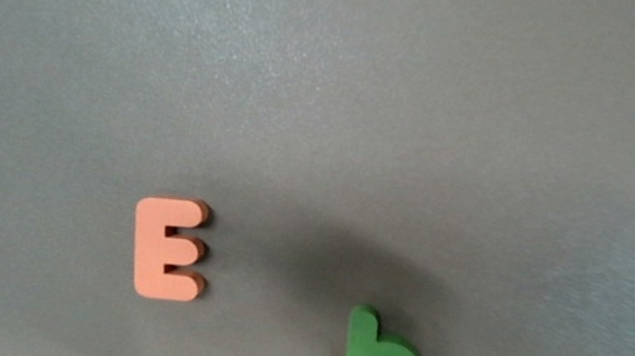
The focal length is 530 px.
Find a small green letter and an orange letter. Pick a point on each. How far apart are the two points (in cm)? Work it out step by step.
Small green letter: at (370, 348), depth ≈ 17.1 cm
Orange letter: at (161, 251), depth ≈ 16.8 cm
Difference in the image plane ≈ 7.4 cm
Depth difference = 17.1 - 16.8 = 0.3 cm
Straight-line distance = sqrt(difference in the image plane^2 + depth difference^2) = sqrt(7.4^2 + 0.3^2) = 7.4 cm
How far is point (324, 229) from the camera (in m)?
0.173
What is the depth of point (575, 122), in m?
0.166
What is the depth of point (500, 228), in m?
0.172
